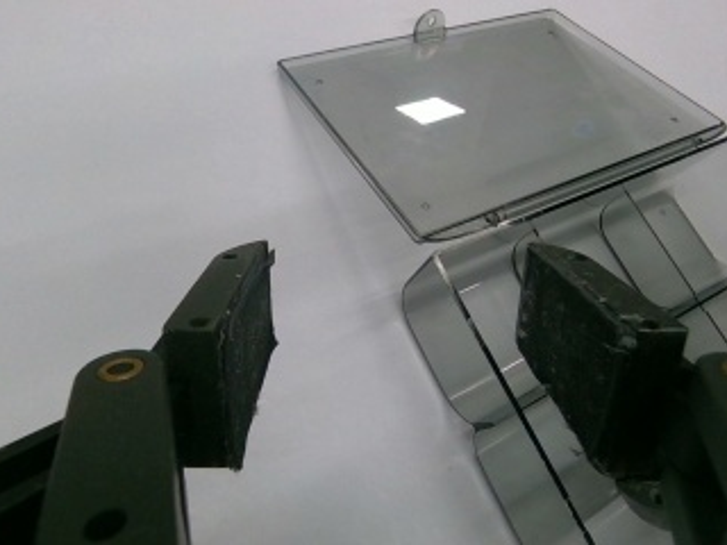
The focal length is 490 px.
- Estimate the camera's range to the spot at pixel (253, 464). Measure in centimetres. Tell me briefly.
- 17.3 cm from the camera.
- Depth estimate for the spot at pixel (448, 87), please. Measure in centimetres. Tell me briefly.
- 26.3 cm, roughly.
- For this image, determine the depth of the spot at pixel (630, 121). Measure in centimetres. Answer in a sentence.
- The camera is 28.7 cm from the spot at pixel (630, 121).
